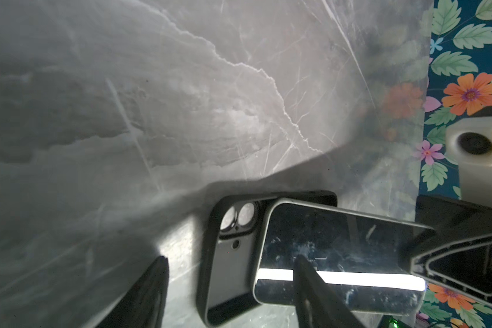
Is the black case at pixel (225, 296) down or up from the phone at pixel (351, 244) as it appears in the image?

down

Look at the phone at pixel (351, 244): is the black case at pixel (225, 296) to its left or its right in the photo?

left

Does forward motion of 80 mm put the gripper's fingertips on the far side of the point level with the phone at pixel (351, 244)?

yes

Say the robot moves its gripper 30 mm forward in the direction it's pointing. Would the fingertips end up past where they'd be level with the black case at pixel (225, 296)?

yes

